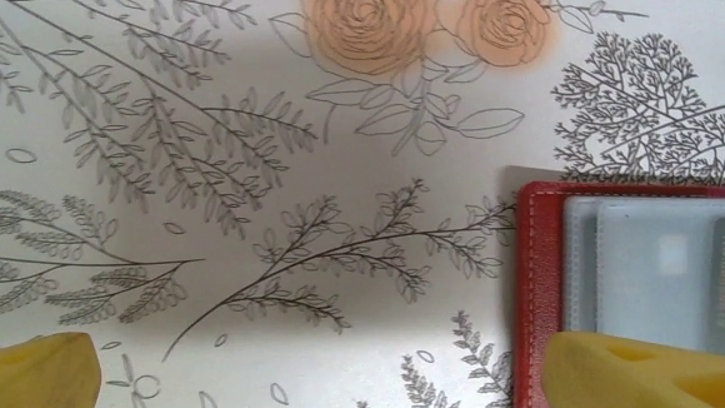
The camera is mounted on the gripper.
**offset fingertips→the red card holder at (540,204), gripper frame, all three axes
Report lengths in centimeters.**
Right 6.0 centimeters; up 0.2 centimeters; forward 5.5 centimeters.

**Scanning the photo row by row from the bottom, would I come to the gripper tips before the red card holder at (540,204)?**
Yes.

